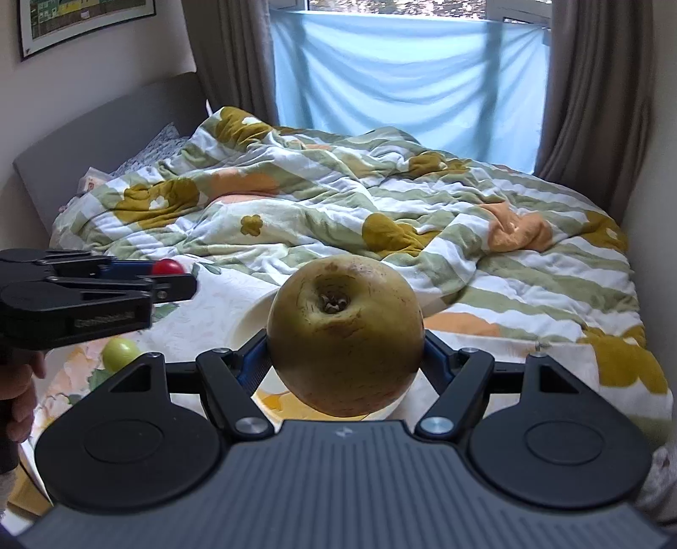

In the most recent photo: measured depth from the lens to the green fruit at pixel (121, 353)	28.4 cm
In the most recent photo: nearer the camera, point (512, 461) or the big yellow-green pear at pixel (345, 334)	point (512, 461)
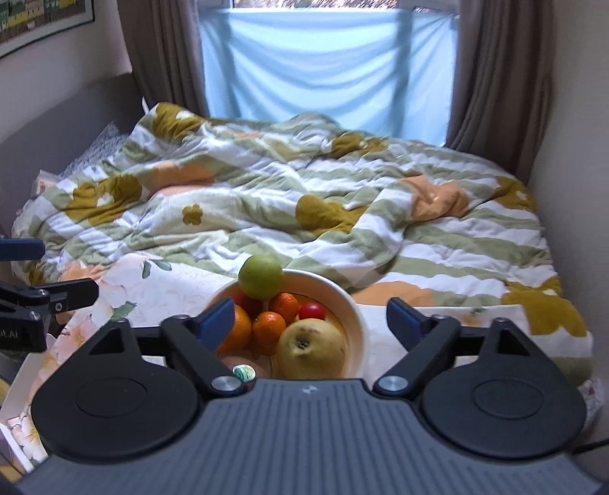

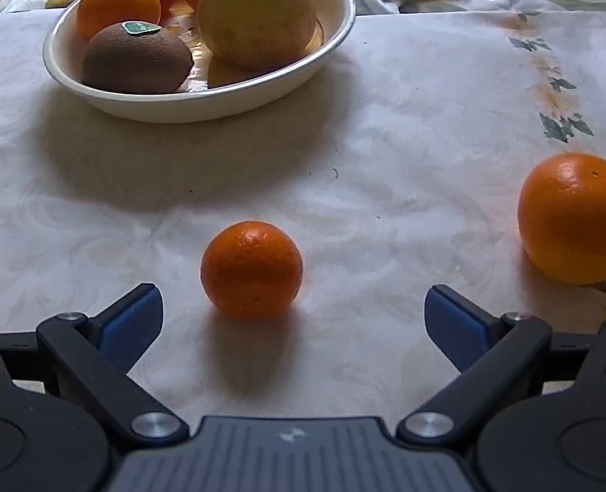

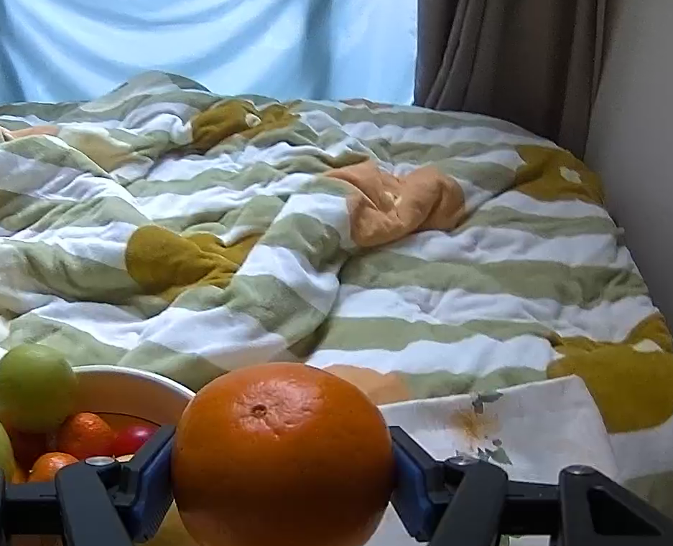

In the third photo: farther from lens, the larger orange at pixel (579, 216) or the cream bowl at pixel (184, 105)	the cream bowl
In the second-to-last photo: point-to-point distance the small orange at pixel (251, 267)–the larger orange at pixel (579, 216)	12.5 cm
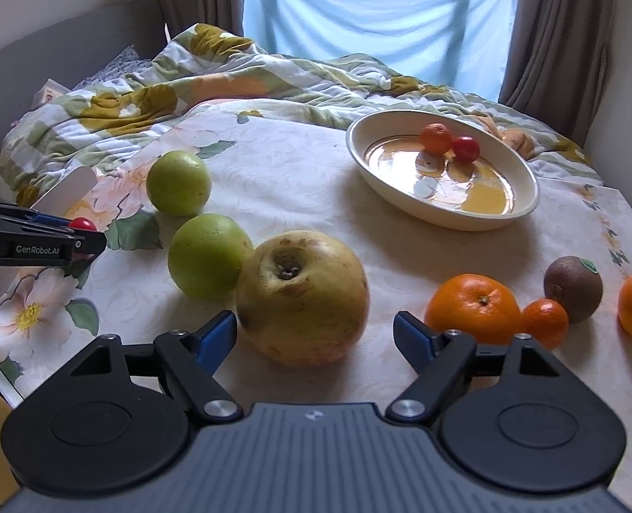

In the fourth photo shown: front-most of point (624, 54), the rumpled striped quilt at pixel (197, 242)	the rumpled striped quilt at pixel (197, 242)
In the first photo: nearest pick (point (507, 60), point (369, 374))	point (369, 374)
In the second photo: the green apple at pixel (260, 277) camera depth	30.3 cm
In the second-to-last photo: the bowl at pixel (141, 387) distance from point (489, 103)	118.4 cm
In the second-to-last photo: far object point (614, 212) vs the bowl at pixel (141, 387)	point (614, 212)
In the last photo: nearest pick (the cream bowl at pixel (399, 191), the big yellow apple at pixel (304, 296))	the big yellow apple
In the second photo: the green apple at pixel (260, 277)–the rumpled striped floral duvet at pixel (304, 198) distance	45.4 cm
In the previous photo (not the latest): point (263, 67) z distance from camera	134.7 cm
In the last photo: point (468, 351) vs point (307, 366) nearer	point (468, 351)
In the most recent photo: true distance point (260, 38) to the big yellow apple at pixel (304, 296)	166.5 cm
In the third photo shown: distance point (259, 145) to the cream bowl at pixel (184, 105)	4.4 cm
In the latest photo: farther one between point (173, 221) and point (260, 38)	point (260, 38)
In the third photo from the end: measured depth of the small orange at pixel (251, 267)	15.8 cm
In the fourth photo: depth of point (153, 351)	53.2 cm
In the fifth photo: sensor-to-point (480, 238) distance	24.1 cm
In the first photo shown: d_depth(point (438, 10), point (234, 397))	90.9 cm
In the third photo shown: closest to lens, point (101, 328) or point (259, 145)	point (101, 328)
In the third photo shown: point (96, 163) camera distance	22.0 cm
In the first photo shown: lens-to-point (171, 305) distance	39.6 cm
